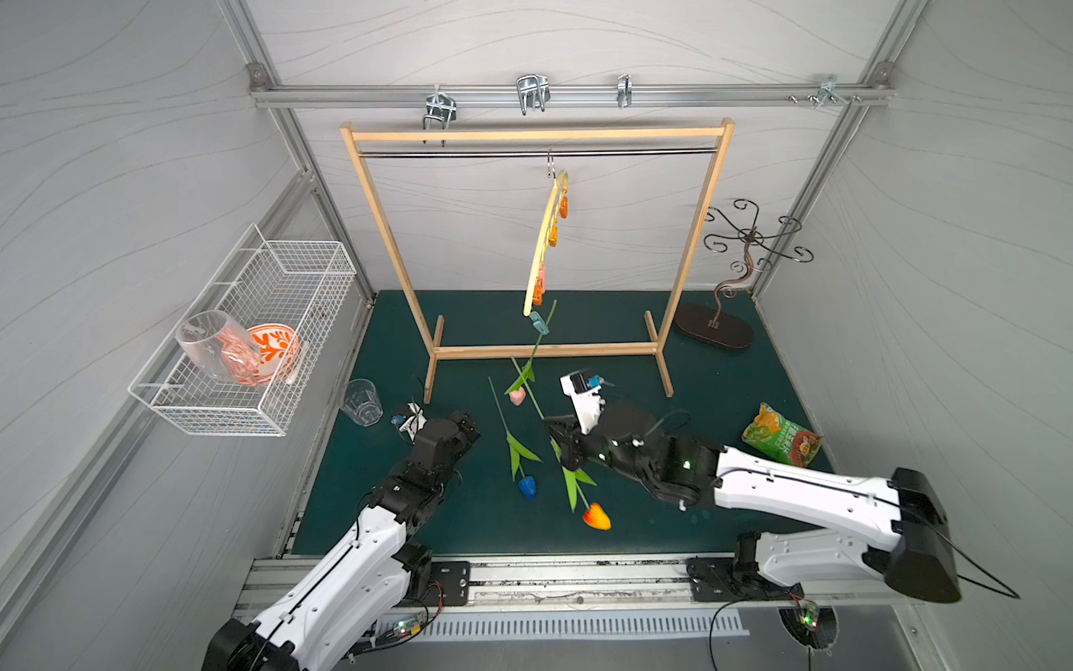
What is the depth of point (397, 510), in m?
0.578
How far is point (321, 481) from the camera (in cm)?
87.9
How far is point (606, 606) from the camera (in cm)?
73.2
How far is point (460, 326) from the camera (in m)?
1.167
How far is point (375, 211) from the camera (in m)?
0.726
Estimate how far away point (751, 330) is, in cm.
113.0
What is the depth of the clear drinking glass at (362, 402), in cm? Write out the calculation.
Endpoints: (362, 378), (362, 426)
Actual size: about 11.2 cm
Size in the image = 426 - 378 = 48 px
Focal length: about 410 px
Distance = focal length * actual size / size in the image = 410 * 11.2 / 48 = 95.7 cm
